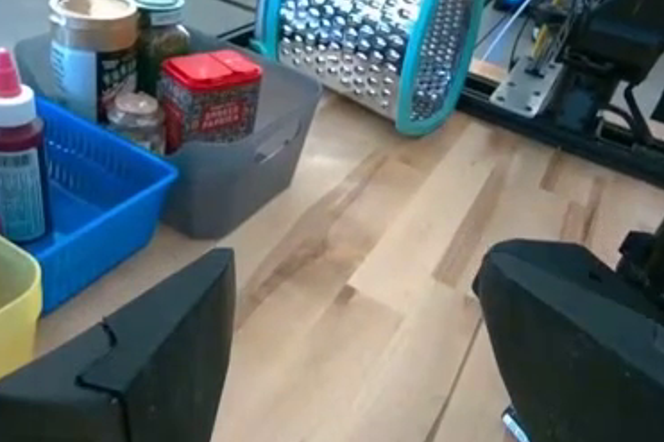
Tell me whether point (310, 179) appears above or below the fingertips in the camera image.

above

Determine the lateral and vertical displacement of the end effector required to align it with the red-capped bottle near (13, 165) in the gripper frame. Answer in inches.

left by 7.0 in; down by 2.1 in

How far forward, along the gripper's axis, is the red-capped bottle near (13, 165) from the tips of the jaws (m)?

~0.212 m

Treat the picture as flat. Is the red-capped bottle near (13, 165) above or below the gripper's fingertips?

above

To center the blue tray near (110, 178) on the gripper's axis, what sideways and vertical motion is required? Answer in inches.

left by 5.6 in; down by 3.1 in

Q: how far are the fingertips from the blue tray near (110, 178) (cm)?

~30.6 cm

